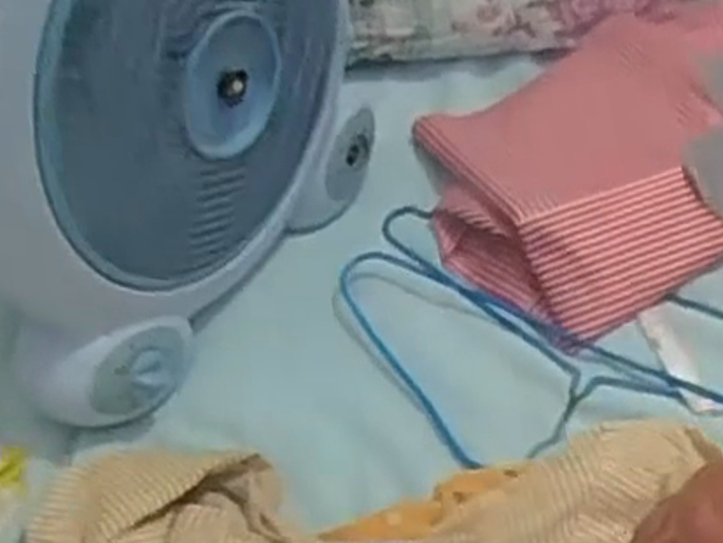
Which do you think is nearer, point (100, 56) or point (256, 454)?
point (100, 56)

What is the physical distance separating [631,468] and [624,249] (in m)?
0.201

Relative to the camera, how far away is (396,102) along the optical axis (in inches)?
37.42

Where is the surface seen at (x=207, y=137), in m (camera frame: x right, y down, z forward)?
(-0.094, -0.082, 0.727)

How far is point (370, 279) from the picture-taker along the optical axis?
0.837 m

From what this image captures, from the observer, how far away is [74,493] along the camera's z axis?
2.410 ft

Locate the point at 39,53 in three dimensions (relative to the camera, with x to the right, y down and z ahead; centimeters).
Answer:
(-17.0, -11.5, 63.1)

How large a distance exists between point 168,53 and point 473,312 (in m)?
0.283

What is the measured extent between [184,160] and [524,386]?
267 mm

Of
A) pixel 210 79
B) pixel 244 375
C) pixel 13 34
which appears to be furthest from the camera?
pixel 244 375

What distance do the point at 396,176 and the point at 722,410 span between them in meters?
0.309

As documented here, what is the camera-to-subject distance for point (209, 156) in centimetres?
73.7

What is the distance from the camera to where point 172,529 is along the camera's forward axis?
682mm

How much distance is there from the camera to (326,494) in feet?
2.435

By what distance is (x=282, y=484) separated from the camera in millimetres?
739

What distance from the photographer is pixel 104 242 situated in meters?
0.704

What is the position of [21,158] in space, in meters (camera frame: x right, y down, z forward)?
(-0.188, -0.063, 0.662)

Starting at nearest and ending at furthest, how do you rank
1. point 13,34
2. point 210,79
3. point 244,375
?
point 13,34
point 210,79
point 244,375

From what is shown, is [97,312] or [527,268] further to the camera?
[527,268]

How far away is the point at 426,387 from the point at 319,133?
20.7 cm

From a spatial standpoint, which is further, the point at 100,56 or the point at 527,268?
the point at 527,268

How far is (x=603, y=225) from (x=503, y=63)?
0.769ft

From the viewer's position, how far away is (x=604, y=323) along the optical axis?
0.807 metres
